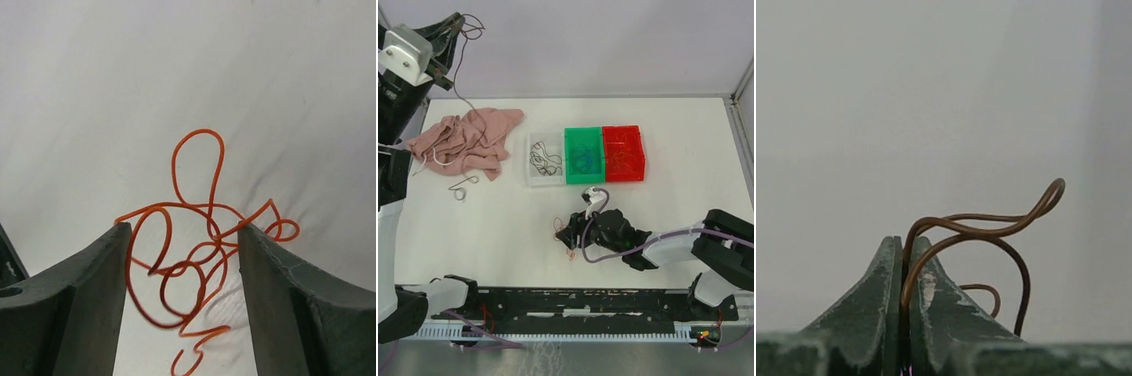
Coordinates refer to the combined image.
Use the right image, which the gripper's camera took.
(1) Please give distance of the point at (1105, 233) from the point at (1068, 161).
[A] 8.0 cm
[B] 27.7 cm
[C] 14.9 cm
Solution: [C]
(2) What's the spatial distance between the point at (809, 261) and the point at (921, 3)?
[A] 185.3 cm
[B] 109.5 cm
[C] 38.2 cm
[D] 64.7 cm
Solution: [C]
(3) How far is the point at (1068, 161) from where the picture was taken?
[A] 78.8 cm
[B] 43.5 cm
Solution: [A]
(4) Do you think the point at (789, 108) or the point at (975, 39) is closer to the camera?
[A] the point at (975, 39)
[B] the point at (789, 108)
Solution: [B]
